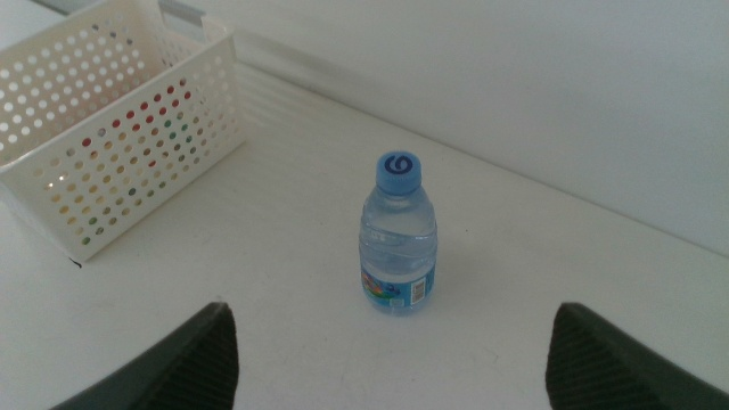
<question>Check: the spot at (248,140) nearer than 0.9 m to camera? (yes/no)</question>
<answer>yes</answer>
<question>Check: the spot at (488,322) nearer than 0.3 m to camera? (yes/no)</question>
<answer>no</answer>
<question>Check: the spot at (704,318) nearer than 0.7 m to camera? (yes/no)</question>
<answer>yes</answer>
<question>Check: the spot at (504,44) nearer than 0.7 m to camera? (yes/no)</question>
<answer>yes</answer>
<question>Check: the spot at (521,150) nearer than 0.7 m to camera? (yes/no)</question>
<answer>yes</answer>
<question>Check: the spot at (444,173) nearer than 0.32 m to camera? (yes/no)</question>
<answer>no</answer>
